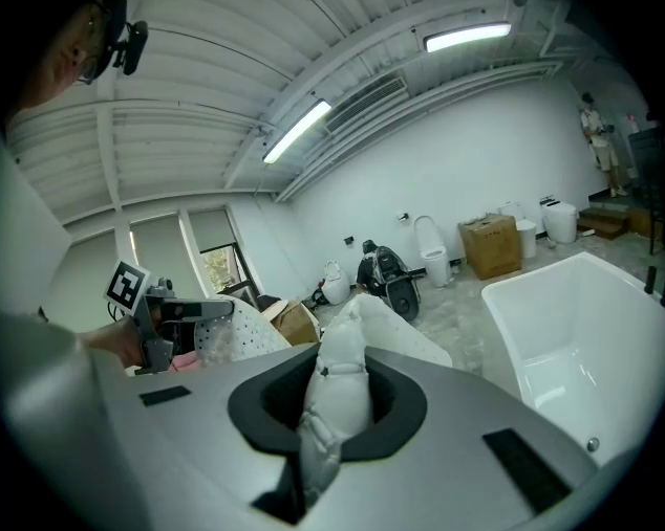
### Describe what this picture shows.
A wide fisheye view of a white-walled room with a white bathtub, toilets, cardboard boxes and people, with part of a grey device in the foreground.

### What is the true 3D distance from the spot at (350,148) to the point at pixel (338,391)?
3.20 m

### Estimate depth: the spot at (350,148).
2.42 m

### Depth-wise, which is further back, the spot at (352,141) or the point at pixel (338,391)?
the spot at (352,141)

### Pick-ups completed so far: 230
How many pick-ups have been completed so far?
So far, 230 pick-ups have been completed.

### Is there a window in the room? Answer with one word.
Yes

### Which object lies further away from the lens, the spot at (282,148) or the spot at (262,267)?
the spot at (262,267)

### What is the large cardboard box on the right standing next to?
The cardboard box is standing next to a white toilet.

